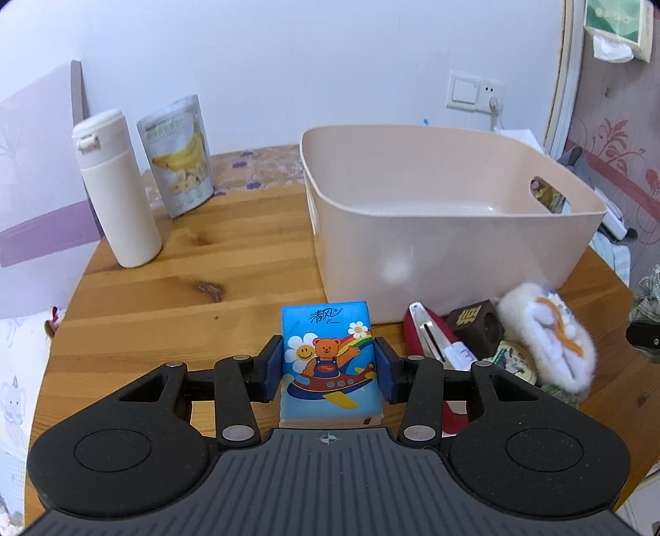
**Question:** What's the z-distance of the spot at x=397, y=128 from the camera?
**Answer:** Roughly 32.7 centimeters.

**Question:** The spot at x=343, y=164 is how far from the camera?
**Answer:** About 34.5 centimeters from the camera.

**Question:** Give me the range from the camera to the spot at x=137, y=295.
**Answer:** Looks like 28.3 centimeters.

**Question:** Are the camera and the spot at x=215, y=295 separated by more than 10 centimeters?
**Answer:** Yes.

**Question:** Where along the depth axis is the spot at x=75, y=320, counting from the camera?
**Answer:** 25.1 centimeters.

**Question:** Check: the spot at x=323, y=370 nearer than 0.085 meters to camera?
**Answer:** No.

